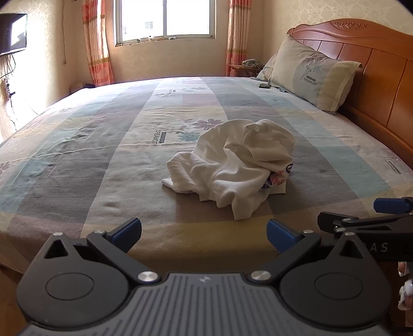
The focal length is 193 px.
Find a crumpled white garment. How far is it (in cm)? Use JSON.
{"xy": [232, 165], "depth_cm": 32.4}
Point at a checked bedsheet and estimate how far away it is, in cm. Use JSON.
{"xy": [103, 160], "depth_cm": 44.6}
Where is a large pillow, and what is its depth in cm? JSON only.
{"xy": [312, 72], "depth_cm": 84.4}
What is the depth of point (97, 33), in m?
1.726
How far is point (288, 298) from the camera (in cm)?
4.7
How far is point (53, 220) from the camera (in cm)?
28.8
